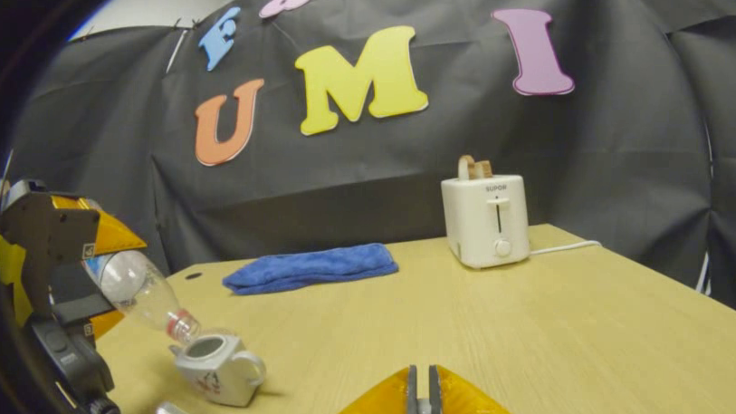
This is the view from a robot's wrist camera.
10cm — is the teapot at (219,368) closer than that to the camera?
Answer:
no
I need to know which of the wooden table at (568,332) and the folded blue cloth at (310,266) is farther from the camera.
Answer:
The folded blue cloth, by depth.
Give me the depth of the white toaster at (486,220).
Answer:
It's 42.6cm away.
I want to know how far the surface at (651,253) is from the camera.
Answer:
Maybe 43.9cm.
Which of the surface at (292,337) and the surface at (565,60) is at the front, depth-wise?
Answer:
Should be the surface at (292,337).
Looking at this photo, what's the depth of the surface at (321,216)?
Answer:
Roughly 76.4cm from the viewpoint.
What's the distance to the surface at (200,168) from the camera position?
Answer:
89.6cm.
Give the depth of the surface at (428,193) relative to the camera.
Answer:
The camera is 67.9cm from the surface at (428,193).
